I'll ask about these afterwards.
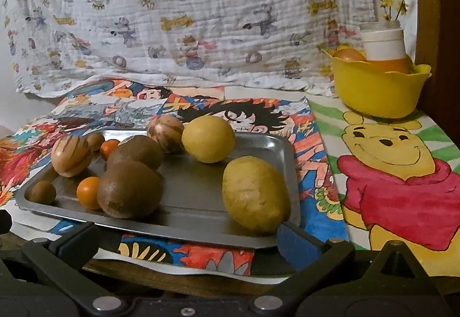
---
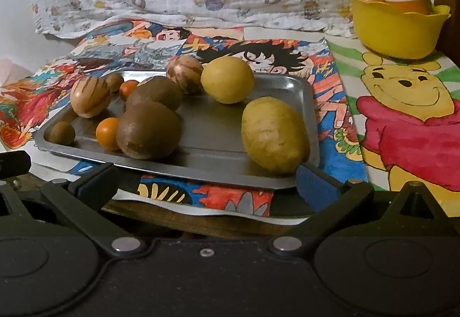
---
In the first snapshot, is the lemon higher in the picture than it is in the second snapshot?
No.
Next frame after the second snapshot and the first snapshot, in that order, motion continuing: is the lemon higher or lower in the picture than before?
Lower.
